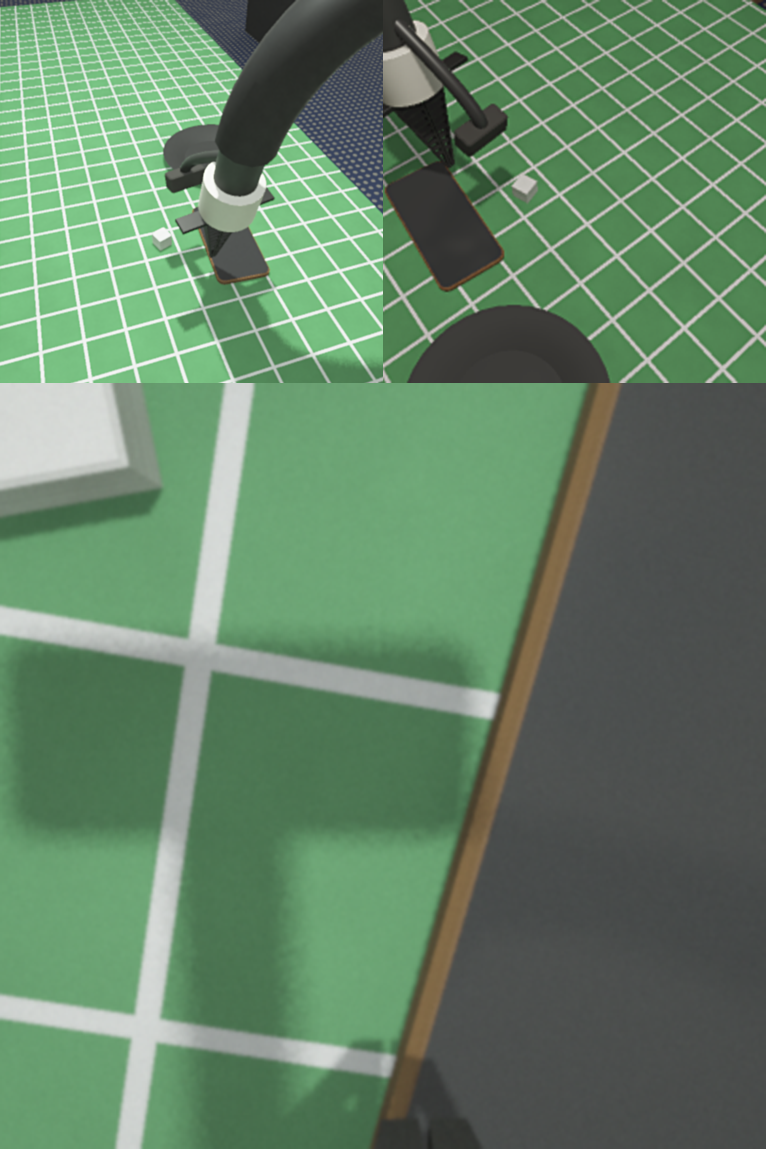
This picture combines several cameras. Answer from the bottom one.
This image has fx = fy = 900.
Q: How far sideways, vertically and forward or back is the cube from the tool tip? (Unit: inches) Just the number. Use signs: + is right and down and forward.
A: [-1.5, -2.7, 0.9]
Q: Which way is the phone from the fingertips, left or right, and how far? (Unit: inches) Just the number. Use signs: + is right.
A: 1.6
